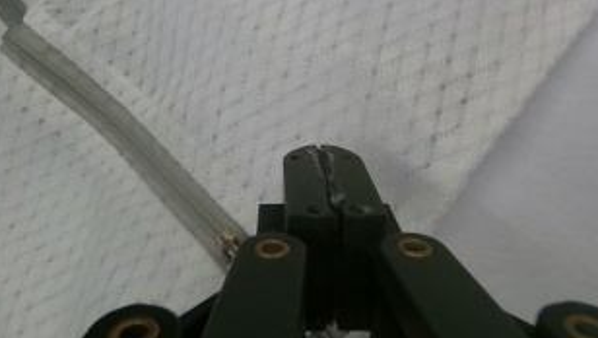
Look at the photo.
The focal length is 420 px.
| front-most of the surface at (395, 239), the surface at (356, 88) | surface at (395, 239) |
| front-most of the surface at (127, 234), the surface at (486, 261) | surface at (486, 261) |
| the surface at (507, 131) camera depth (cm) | 12.1 |
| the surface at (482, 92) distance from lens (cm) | 12.4 |
